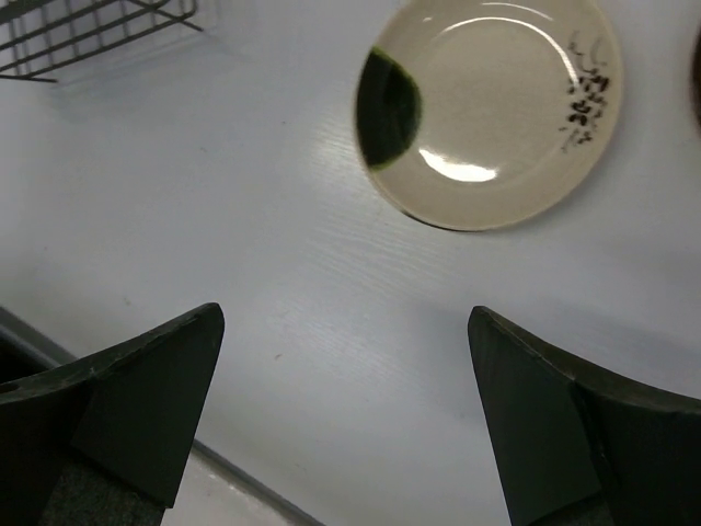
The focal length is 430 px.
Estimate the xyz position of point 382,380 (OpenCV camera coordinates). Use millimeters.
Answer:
(16, 87, 309)

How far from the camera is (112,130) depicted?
15.13 inches

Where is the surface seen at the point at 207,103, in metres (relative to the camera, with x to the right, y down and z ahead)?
(-0.124, -0.126, 0.346)

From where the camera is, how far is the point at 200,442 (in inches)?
14.70

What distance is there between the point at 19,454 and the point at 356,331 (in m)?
0.256

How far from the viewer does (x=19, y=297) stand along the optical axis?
447 mm

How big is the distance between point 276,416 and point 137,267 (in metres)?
0.184

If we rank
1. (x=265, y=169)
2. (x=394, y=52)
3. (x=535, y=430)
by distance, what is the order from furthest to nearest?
(x=265, y=169) > (x=394, y=52) > (x=535, y=430)

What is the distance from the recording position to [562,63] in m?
0.250

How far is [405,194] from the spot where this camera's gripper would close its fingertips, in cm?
15.3

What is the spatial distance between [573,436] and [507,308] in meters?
0.207

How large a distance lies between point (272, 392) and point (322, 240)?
5.13 inches

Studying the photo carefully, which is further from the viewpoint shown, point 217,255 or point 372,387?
point 217,255

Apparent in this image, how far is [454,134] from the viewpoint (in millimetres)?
276

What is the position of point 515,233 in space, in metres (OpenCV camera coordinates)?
(0.098, -0.016, 0.270)

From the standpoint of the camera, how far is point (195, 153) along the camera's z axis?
35.3cm

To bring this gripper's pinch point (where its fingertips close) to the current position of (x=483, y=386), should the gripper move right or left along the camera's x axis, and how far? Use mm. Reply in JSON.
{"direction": "right", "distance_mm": 43}

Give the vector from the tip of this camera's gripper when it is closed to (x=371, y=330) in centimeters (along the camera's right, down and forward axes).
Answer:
(1.4, 3.2, 16.0)

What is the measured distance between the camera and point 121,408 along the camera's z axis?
0.088 m

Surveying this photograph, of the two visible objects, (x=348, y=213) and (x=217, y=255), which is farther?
(x=217, y=255)

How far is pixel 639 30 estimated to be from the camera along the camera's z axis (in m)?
0.239

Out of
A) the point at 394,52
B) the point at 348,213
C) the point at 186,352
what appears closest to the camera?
the point at 186,352

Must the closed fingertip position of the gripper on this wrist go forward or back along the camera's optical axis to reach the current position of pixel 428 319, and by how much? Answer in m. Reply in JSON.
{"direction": "forward", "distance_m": 0.145}

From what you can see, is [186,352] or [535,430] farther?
[186,352]

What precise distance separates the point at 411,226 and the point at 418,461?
16.7 centimetres

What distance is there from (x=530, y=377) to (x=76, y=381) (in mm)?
93

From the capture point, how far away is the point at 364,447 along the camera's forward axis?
318 millimetres
